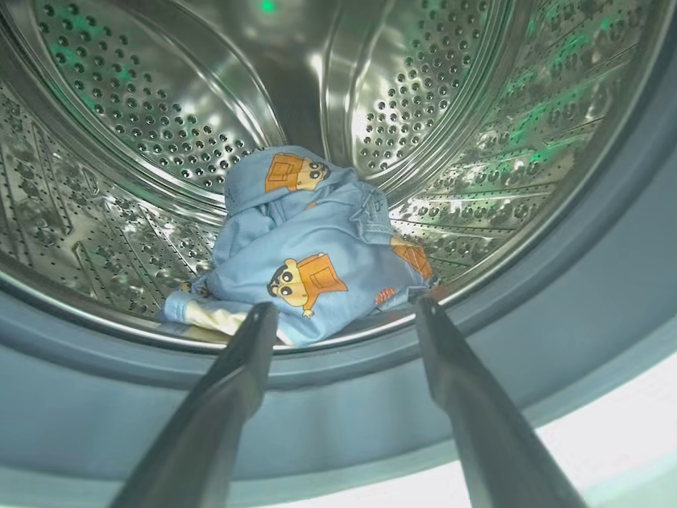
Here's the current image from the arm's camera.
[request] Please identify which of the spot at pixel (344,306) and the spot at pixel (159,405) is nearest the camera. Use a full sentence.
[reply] Depth-wise, of the spot at pixel (344,306) and the spot at pixel (159,405), the nearer is the spot at pixel (159,405).
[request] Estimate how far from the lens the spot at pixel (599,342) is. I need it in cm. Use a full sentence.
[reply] The z-distance from the camera to the spot at pixel (599,342) is 13 cm.
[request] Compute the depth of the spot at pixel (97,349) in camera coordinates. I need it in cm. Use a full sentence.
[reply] The camera depth at the spot at pixel (97,349) is 17 cm.
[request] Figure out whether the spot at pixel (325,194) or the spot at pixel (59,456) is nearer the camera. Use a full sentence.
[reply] In the comparison between the spot at pixel (59,456) and the spot at pixel (325,194), the closer to the camera is the spot at pixel (59,456).
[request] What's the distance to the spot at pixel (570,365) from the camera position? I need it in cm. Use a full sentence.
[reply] The z-distance from the camera to the spot at pixel (570,365) is 14 cm.
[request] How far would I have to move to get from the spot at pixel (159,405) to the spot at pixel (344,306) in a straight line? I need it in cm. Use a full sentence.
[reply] The spot at pixel (159,405) and the spot at pixel (344,306) are 11 cm apart.
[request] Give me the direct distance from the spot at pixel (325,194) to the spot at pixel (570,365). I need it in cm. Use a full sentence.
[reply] The actual distance between the spot at pixel (325,194) and the spot at pixel (570,365) is close to 17 cm.
